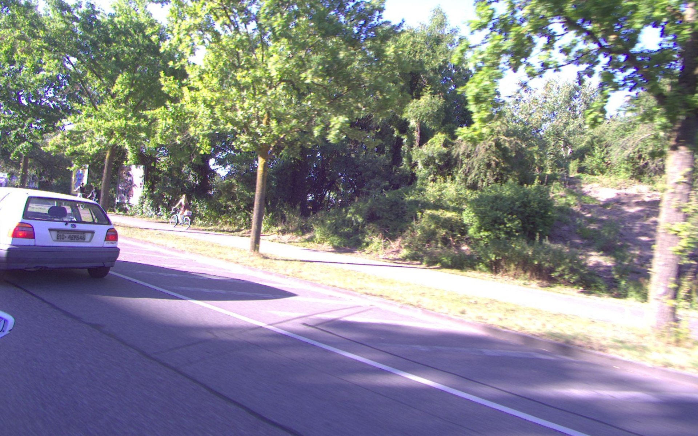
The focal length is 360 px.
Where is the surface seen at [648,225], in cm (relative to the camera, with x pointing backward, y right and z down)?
(-1500, 1244, -7)

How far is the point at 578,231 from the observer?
1511 centimetres

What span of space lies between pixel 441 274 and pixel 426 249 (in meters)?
3.02

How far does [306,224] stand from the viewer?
755 inches

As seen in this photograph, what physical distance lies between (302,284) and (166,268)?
3285 mm

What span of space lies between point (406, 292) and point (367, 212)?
8.83 metres

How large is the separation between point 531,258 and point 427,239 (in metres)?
4.19

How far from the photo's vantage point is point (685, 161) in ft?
20.0

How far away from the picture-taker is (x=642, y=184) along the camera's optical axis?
19.2m

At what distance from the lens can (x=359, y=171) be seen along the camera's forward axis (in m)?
21.4

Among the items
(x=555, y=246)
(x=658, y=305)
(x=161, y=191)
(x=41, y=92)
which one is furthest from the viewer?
(x=161, y=191)

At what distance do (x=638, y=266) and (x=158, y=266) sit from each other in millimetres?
15831

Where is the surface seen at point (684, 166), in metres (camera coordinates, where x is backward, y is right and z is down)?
(-6.13, 5.71, -1.01)

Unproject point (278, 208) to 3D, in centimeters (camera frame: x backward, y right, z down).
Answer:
(-2040, -409, -106)

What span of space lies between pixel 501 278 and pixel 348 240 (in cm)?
707

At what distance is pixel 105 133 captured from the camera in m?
13.0

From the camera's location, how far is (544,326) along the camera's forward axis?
22.5 ft

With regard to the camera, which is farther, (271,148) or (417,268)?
(417,268)

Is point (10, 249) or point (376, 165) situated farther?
point (376, 165)

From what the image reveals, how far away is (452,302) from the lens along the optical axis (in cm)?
820

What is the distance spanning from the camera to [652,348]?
18.9 feet

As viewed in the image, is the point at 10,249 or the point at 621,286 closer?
the point at 10,249

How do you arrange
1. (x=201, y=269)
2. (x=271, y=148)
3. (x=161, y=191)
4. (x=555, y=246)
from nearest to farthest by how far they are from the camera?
1. (x=201, y=269)
2. (x=271, y=148)
3. (x=555, y=246)
4. (x=161, y=191)
